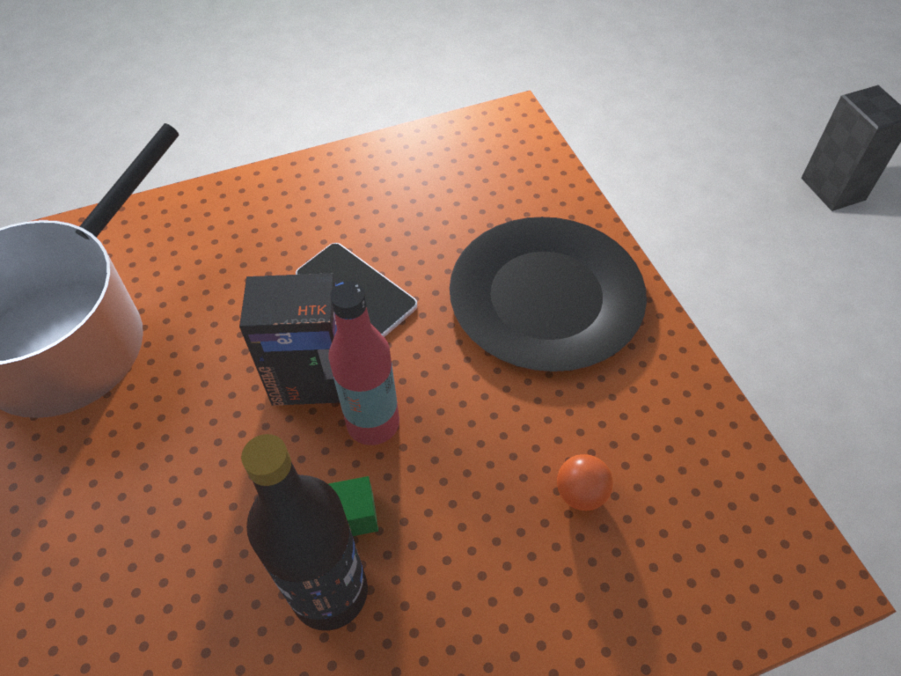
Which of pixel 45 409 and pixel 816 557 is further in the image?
pixel 45 409

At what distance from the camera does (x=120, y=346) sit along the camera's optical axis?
877 mm

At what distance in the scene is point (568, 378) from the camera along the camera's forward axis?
2.929 ft

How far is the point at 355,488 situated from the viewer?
2.529 ft

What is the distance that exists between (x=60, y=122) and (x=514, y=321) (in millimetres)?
1782

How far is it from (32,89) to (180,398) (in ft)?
5.932

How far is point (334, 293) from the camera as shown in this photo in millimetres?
675

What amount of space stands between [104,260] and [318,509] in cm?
50.3

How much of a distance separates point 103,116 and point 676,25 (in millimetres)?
1720

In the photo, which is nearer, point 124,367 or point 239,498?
point 239,498

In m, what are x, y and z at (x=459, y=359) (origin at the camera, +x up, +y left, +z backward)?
(-0.026, -0.011, -0.910)

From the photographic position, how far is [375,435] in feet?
2.720

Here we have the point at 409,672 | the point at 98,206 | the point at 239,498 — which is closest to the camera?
the point at 409,672

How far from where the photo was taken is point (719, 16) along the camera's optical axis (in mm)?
2392

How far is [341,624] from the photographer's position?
0.730m

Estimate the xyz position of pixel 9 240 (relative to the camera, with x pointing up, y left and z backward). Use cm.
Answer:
(11.4, 51.6, -89.8)

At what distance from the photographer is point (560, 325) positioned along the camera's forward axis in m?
0.931
